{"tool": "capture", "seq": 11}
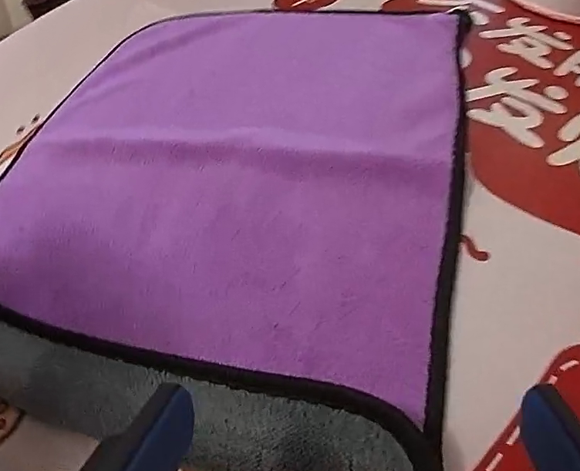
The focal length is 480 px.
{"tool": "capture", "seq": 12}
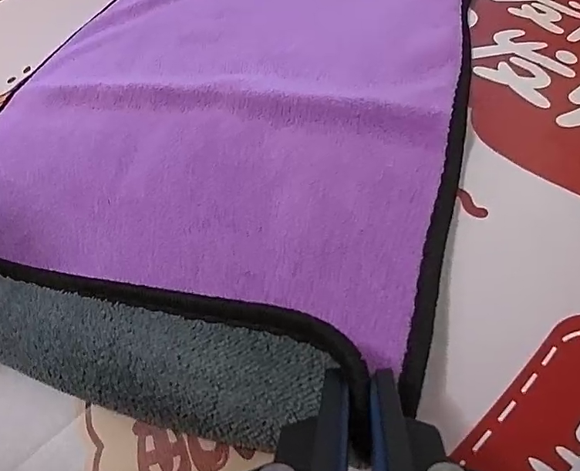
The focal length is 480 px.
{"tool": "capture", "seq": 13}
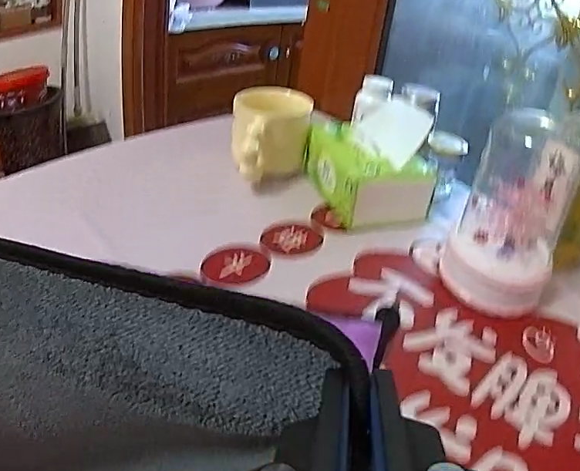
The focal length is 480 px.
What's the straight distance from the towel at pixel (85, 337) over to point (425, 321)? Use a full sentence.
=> Measured point to point, the towel at pixel (85, 337) and point (425, 321) are 300 mm apart.
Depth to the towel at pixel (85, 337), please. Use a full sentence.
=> The towel at pixel (85, 337) has a depth from the camera of 143 mm.
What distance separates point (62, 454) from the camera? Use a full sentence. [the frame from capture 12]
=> From the lens, point (62, 454) is about 143 mm away.
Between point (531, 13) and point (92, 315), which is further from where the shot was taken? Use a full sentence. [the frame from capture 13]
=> As for point (92, 315) and point (531, 13), the farther away is point (531, 13).
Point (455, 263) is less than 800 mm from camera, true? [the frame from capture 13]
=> Yes
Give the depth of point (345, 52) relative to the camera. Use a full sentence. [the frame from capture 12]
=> Seen from the camera, point (345, 52) lies at a depth of 251 mm.
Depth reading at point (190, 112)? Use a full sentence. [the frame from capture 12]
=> Point (190, 112) is at a depth of 234 mm.
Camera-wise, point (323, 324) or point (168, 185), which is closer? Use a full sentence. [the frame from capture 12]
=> Of point (323, 324) and point (168, 185), the one in front from the camera's view is point (323, 324).
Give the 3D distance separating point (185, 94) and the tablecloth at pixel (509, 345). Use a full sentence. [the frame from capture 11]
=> In the real scene, point (185, 94) and the tablecloth at pixel (509, 345) are separated by 248 mm, point to point.
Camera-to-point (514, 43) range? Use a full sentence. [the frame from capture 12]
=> The depth of point (514, 43) is 261 mm.
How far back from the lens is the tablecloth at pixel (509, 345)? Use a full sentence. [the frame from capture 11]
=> The estimated depth of the tablecloth at pixel (509, 345) from the camera is 173 mm.
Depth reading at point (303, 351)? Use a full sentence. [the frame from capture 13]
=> Relative to the camera, point (303, 351) sits at a depth of 128 mm.
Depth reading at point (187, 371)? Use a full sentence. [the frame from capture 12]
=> The camera sees point (187, 371) at a depth of 138 mm.
